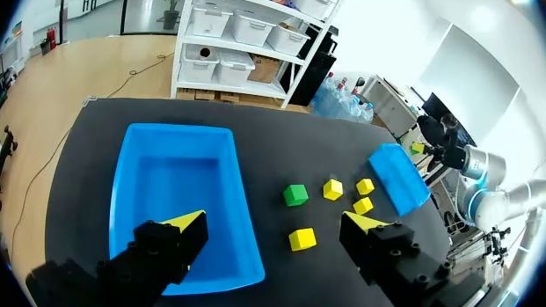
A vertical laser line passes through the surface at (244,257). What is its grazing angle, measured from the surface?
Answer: 4°.
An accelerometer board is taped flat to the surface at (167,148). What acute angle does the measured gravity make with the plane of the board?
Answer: 3°.
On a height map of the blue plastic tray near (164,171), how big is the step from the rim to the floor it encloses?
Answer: 67 mm.
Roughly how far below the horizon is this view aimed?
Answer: 44°.
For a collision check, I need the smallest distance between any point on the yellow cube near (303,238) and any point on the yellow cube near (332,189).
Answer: 105 mm.
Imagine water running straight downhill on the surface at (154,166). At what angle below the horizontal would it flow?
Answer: 1°.
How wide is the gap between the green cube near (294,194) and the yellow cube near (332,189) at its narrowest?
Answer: 65 mm.
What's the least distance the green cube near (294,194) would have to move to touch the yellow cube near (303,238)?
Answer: 52 mm.
